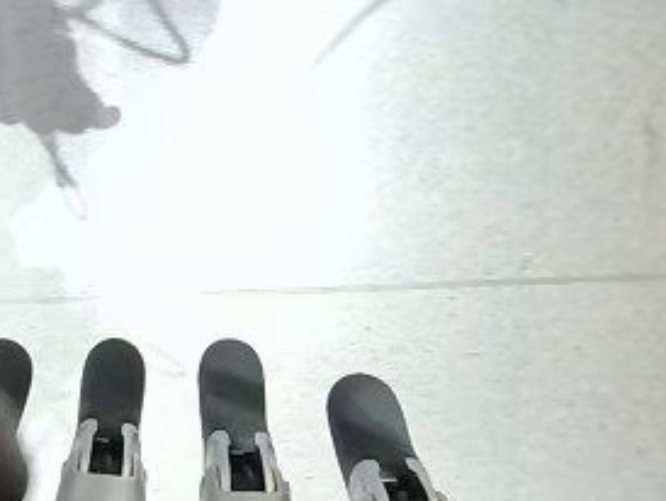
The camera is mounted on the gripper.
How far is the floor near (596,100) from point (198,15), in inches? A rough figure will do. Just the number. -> 10
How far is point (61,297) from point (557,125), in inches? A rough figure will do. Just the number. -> 14
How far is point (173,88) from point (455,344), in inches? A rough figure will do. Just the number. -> 11
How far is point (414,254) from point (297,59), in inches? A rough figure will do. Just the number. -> 6
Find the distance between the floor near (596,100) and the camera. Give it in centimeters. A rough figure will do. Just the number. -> 56
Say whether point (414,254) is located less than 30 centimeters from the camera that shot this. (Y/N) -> N
